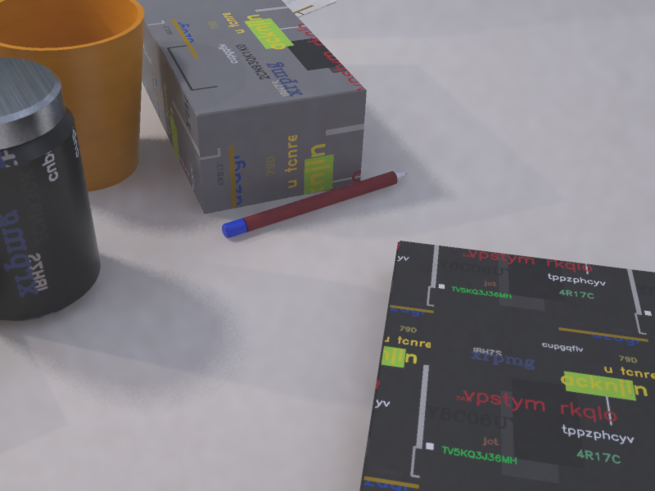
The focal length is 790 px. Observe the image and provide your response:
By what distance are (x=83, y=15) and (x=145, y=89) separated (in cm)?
10.2

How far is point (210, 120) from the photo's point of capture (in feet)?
1.352

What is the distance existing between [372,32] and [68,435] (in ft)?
1.482

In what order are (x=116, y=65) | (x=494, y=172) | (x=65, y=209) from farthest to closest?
1. (x=494, y=172)
2. (x=116, y=65)
3. (x=65, y=209)

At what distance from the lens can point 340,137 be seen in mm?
450

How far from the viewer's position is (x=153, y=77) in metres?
0.518

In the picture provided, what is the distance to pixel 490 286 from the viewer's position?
375 mm

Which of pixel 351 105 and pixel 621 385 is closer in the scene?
pixel 621 385

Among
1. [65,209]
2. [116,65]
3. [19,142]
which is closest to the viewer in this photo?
[19,142]

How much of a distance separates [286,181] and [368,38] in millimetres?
246

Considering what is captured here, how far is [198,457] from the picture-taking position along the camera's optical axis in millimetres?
315

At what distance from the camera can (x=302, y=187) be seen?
0.461 metres

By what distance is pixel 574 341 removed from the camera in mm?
347

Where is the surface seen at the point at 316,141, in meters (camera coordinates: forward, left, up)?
(0.446, 0.006, 0.059)

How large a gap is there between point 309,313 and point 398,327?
0.053 m

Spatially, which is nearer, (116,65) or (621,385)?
(621,385)

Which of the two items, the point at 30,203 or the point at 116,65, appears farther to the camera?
the point at 116,65

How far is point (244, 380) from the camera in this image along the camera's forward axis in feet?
1.141

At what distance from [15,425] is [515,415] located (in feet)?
0.668

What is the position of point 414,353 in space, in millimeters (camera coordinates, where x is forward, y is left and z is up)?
(338, -38, -46)

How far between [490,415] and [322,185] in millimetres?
197

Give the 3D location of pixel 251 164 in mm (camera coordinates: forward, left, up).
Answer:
(438, 42, 45)

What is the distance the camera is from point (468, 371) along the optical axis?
1.086ft
